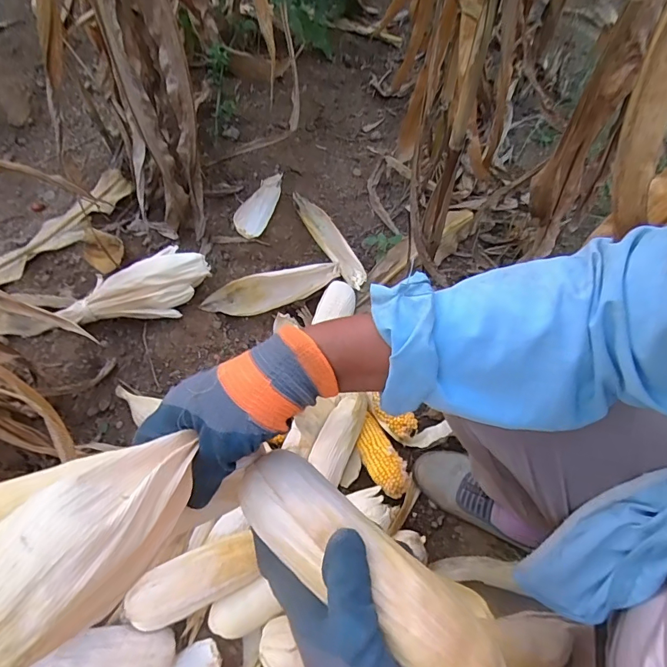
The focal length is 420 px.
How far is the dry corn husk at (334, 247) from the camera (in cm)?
90.8
